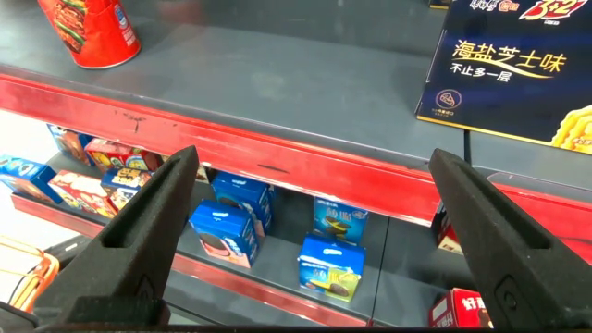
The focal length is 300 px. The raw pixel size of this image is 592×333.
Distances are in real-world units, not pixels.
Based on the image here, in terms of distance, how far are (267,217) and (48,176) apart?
1.704 feet

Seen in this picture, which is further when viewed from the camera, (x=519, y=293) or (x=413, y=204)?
(x=413, y=204)

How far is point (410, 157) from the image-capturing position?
212 mm

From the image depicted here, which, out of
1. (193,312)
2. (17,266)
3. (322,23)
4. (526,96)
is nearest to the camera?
(526,96)

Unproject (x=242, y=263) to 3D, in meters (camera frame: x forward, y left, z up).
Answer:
(0.610, 0.105, -0.197)

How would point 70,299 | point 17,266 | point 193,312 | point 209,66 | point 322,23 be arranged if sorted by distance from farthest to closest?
point 17,266, point 193,312, point 322,23, point 209,66, point 70,299

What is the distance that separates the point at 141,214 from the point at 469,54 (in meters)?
0.20

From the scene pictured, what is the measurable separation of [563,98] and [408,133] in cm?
9.2

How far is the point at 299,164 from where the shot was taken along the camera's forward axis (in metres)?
0.24

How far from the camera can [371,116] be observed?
0.795 ft

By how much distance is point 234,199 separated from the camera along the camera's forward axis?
0.56 m

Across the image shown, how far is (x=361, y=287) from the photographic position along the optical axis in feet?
1.90

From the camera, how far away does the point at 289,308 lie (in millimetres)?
614

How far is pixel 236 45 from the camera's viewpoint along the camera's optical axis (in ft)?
1.08

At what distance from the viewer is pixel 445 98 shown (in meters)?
0.21

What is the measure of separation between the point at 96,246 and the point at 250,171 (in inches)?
7.52

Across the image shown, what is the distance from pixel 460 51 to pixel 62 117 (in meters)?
0.37

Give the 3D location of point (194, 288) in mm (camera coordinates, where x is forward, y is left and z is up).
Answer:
(675, 225, -274)

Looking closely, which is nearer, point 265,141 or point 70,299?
point 70,299

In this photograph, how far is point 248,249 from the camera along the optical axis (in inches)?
22.87

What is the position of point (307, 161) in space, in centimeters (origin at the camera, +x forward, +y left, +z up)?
(23.4, -1.0, 0.3)

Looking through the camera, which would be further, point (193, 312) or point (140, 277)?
point (193, 312)

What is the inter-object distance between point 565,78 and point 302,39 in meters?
0.23
